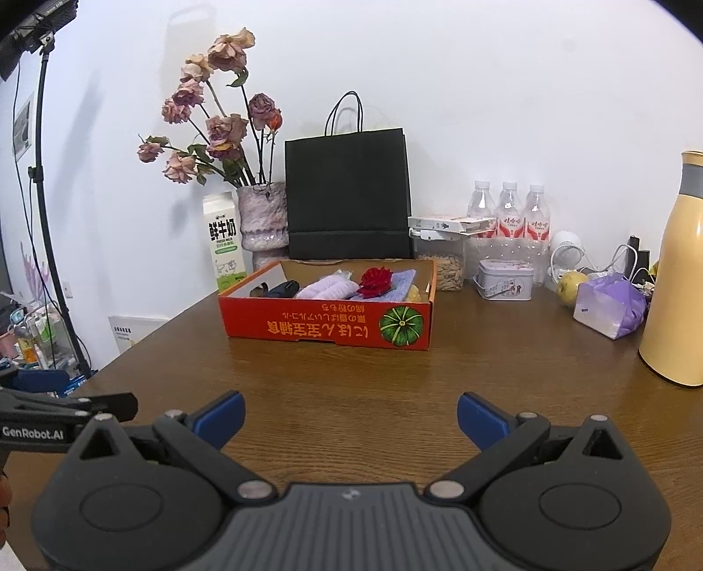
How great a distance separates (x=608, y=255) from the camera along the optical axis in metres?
0.598

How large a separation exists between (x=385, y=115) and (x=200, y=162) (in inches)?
16.97

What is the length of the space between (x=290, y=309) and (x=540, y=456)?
41.1 cm

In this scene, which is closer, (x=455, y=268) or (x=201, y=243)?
(x=455, y=268)

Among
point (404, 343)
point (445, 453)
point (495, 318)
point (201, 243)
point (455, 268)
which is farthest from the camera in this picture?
point (201, 243)

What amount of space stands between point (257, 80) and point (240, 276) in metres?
0.509

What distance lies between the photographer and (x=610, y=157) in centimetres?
50.6

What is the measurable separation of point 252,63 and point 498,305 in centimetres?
81.9

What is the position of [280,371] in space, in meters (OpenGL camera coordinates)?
(-0.092, -0.070, -0.411)

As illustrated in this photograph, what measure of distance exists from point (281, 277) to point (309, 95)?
44.1cm

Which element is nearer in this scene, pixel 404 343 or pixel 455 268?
pixel 404 343

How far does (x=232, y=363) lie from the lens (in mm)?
439

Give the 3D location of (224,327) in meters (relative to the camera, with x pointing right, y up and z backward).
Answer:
(-0.230, -0.018, -0.555)

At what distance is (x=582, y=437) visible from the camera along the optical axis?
0.066m

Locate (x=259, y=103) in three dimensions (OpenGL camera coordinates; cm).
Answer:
(-17.5, 39.9, -49.8)

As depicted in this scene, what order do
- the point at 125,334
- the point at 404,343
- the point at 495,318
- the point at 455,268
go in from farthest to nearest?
the point at 125,334 > the point at 455,268 > the point at 495,318 > the point at 404,343

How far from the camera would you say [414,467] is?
25.5 centimetres

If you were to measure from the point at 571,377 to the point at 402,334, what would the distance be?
23.4cm

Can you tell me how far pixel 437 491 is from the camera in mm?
56

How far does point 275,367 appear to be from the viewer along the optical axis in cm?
42.1

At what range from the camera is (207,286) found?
36.22 inches

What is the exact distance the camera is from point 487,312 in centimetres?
53.6

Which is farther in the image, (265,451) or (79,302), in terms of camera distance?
(79,302)
